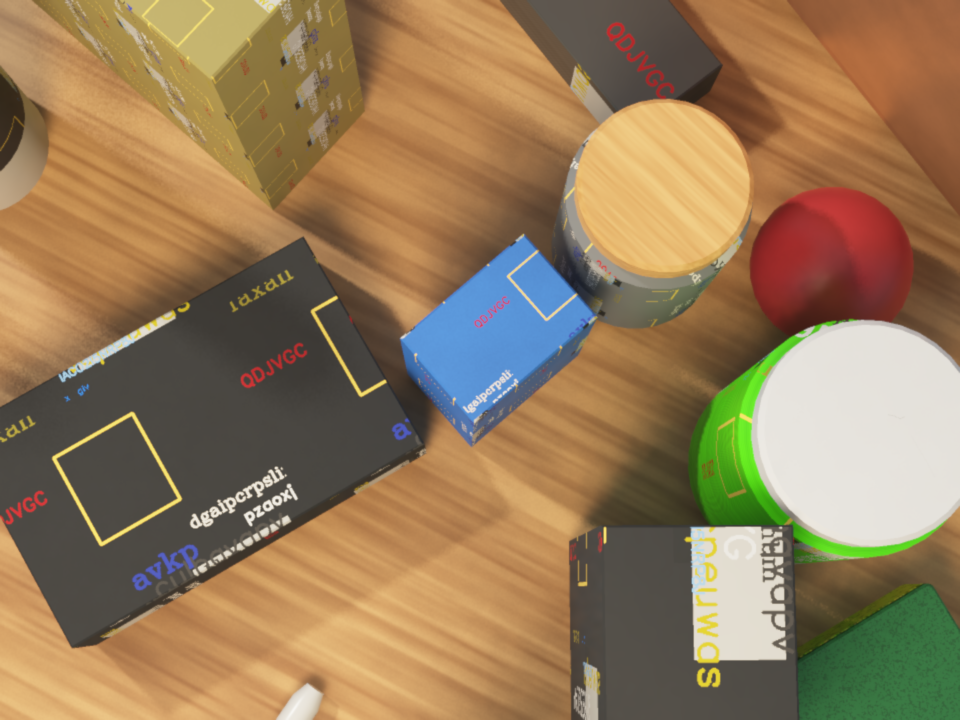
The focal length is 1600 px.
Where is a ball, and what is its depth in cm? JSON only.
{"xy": [830, 260], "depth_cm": 63.4}
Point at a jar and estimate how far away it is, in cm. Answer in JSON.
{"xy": [652, 211], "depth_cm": 58.5}
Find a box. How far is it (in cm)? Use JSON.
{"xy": [497, 340], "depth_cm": 59.5}
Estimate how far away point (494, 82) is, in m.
0.711
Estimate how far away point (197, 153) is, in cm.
70.4
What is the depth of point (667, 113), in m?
0.591
